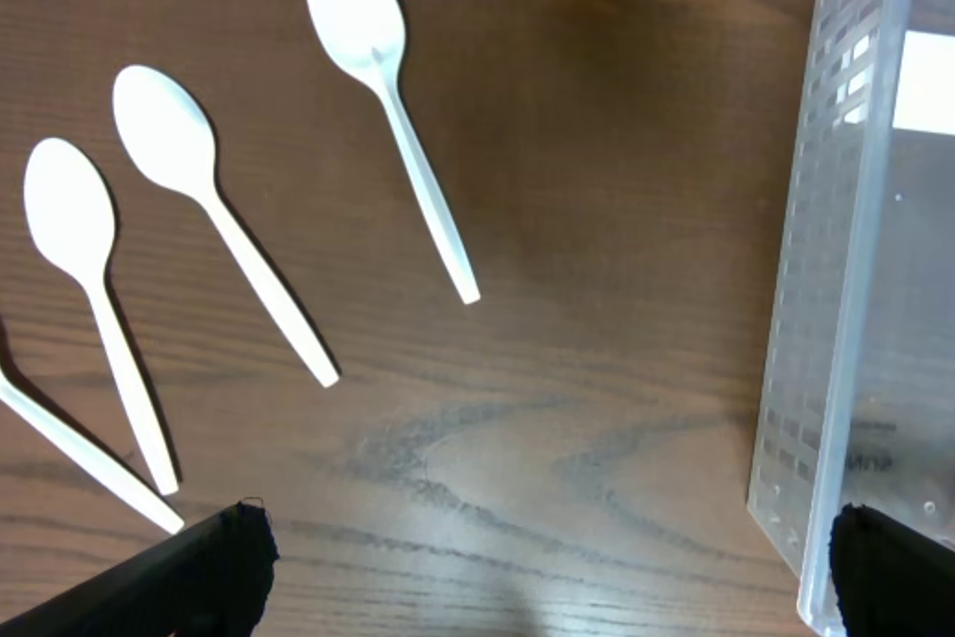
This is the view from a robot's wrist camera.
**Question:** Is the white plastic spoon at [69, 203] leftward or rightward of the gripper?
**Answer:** The side of the gripper that the white plastic spoon at [69, 203] is on is the left.

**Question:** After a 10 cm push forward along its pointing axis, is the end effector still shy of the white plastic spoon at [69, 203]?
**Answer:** yes

